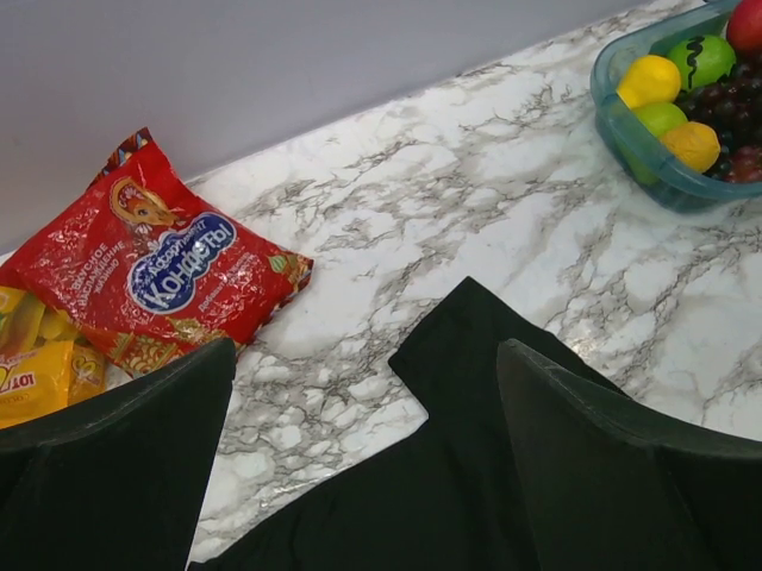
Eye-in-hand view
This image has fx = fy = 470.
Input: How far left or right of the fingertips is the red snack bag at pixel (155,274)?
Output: Left 21.2 cm
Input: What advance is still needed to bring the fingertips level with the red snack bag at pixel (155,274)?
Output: 21.6 cm
